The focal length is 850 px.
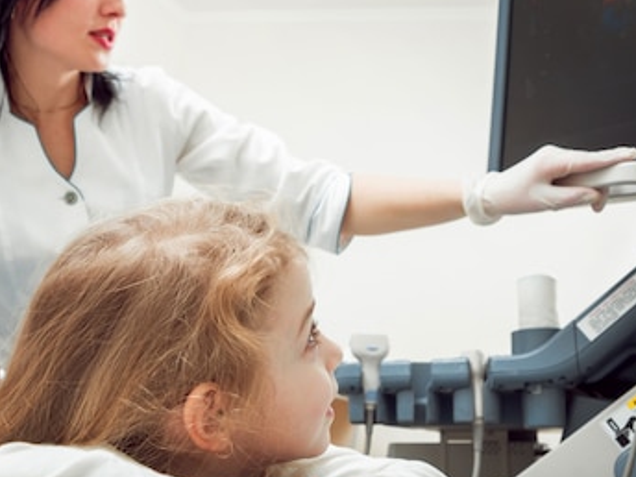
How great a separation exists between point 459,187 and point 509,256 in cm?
250

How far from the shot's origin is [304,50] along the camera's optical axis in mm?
4362

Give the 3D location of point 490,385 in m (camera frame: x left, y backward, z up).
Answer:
(-0.23, -1.16, -0.20)

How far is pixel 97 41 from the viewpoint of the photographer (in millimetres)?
1377

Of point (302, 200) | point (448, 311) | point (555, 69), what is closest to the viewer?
point (555, 69)

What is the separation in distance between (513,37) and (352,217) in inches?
14.9

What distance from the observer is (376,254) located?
394 centimetres

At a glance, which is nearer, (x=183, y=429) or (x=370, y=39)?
(x=183, y=429)

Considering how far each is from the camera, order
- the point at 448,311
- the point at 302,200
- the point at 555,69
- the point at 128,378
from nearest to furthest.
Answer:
the point at 128,378
the point at 555,69
the point at 302,200
the point at 448,311

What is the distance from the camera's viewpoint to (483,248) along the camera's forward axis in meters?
3.75

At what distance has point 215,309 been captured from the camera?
70cm

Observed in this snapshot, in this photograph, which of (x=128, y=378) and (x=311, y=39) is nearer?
(x=128, y=378)

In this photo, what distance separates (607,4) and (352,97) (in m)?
3.11

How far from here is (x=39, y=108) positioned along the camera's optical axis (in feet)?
4.75

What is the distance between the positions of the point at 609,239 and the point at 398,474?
2891mm

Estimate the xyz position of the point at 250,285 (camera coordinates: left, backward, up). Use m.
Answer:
(0.06, -0.73, -0.04)

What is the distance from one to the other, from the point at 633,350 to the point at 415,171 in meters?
2.99

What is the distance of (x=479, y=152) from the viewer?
3923 mm

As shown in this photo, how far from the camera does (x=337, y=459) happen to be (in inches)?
32.4

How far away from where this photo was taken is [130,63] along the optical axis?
429cm

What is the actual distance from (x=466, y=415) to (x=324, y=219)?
15.9 inches

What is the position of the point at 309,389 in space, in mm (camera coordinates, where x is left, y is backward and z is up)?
(8, -750, -132)
